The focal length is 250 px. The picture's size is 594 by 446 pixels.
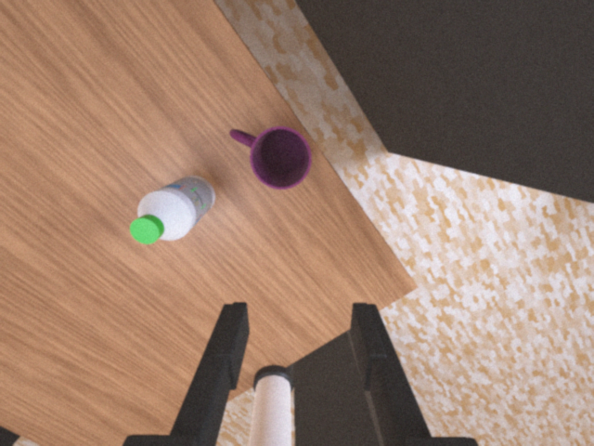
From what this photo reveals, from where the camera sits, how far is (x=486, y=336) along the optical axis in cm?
171.9

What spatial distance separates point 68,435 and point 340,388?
107.1 cm

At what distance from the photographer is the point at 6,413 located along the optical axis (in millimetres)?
579

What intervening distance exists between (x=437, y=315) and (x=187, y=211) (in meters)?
1.811

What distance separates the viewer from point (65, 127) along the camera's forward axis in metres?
0.369

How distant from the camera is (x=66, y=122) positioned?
36.6 cm

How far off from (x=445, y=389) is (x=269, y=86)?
2422 millimetres

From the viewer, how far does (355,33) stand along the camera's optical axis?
0.754 metres

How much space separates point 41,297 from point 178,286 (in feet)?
0.853

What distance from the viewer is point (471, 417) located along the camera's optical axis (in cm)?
202.7

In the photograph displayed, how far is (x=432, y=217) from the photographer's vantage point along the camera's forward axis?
1390 millimetres

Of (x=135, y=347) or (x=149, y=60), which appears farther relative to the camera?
(x=135, y=347)

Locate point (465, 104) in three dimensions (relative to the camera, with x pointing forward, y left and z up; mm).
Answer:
(527, -356, 250)

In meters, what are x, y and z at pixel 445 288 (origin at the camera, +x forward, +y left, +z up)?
(1.563, -0.934, -0.410)

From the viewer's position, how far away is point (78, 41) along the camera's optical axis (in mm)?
332

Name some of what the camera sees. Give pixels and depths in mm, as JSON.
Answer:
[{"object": "bottle", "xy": [173, 210], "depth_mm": 292}, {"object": "mug", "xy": [277, 156], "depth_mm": 390}]

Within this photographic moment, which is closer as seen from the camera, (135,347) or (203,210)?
(203,210)

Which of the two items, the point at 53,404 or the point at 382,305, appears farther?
the point at 53,404
